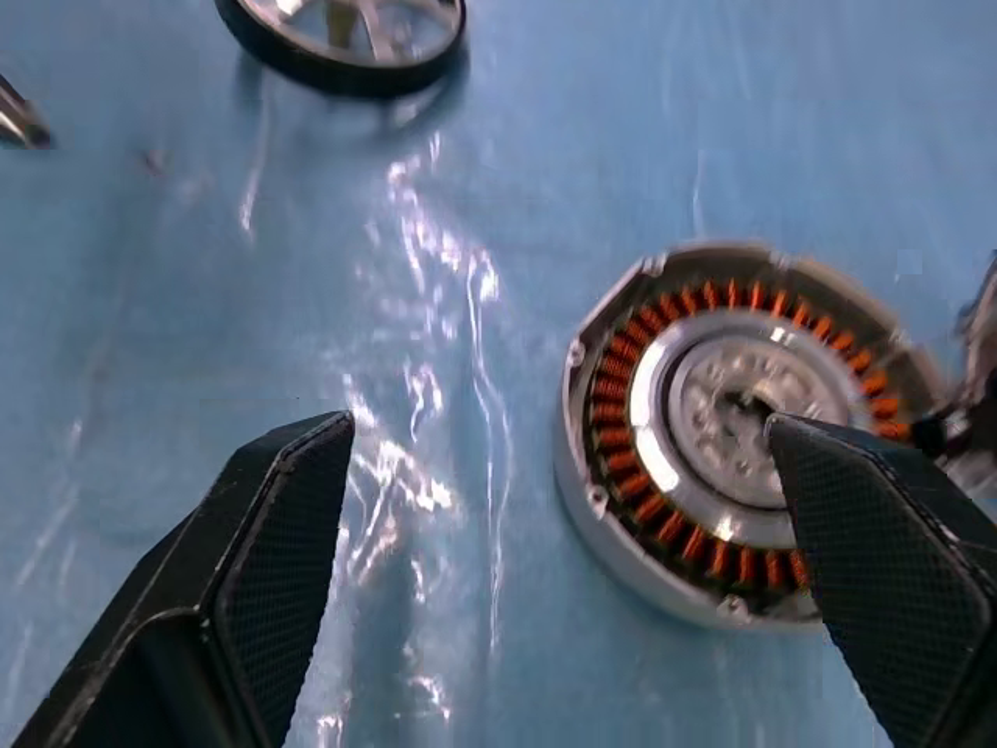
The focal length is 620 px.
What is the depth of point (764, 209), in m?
0.207
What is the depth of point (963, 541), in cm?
6.3
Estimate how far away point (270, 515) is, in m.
0.069
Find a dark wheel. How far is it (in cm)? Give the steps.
Pixel: (354, 47)
Endpoints: (246, 49), (461, 49)
Size in the image = 461 − 246 = 215 px
Physical size ≈ 7.4 cm
Distance = focal length × physical size ÷ size in the image = 620 × 7.4 ÷ 215 = 21.3 cm
